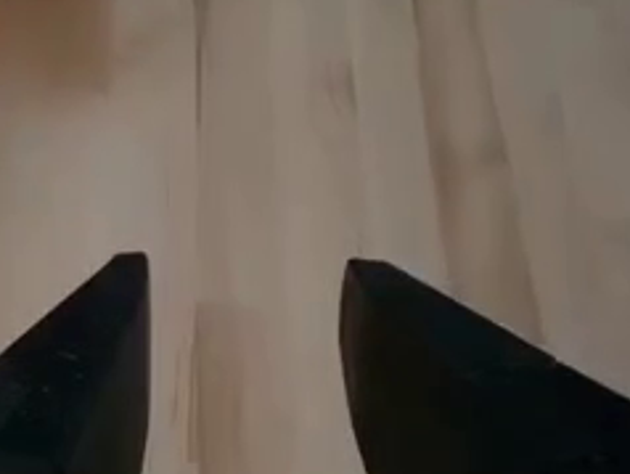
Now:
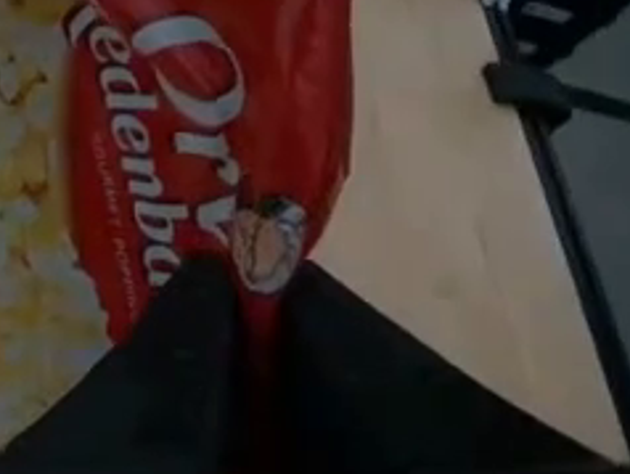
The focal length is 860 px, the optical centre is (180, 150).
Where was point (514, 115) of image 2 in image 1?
out of view
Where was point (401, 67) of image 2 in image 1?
[578, 46]
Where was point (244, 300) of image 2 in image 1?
on the gripper
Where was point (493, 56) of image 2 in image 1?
out of view
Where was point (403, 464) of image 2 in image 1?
on the gripper
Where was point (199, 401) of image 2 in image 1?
on the gripper
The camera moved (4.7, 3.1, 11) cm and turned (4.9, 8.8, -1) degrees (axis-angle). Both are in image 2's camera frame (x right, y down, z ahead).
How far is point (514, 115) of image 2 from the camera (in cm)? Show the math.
Match in image 1: out of view, so can't triangulate
Depth by eye ≈ 49.1 cm
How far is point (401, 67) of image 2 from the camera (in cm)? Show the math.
Match in image 1: (578, 46)
Lens distortion: small
Without the rotation = (578, 46) rotated by (-4.9, -8.8, 1) degrees = (426, 129)
Parallax in y = 129 − 67 = 62 px
Pixels from centre = 129 − 150 = -21 px
Depth = (focal length × move down − pixels from centre × move ahead) / parallax = (860 × 3.1 − (-21) × 11) / 62 = (2666 − (-231)) / 62 = 2897 / 62 = 46.7 cm
